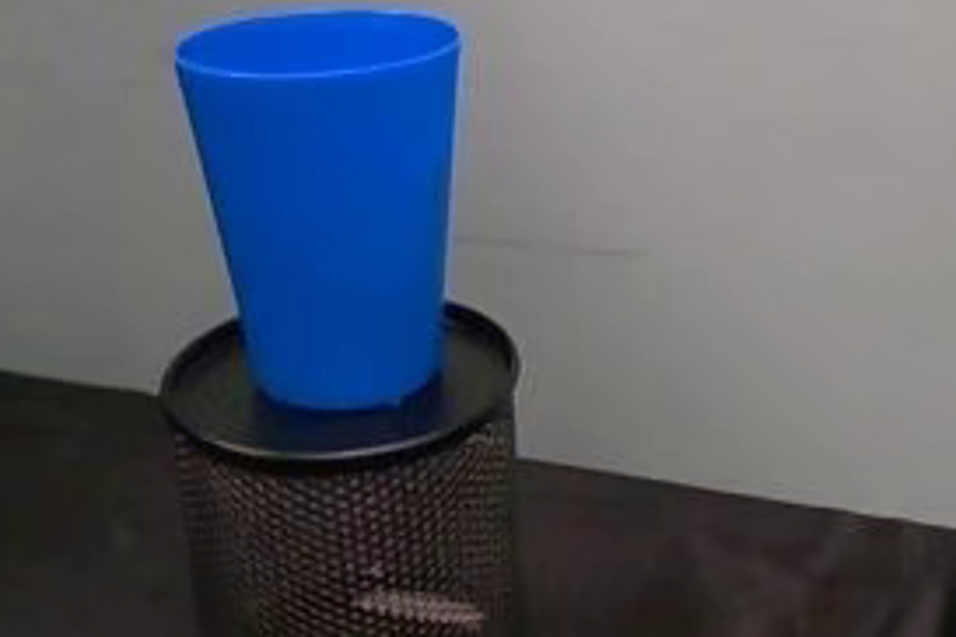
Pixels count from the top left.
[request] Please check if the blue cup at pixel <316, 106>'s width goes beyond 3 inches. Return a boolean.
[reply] False
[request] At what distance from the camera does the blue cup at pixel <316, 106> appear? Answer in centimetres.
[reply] 28.0 centimetres
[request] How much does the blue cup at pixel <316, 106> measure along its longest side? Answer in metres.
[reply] 0.095 metres
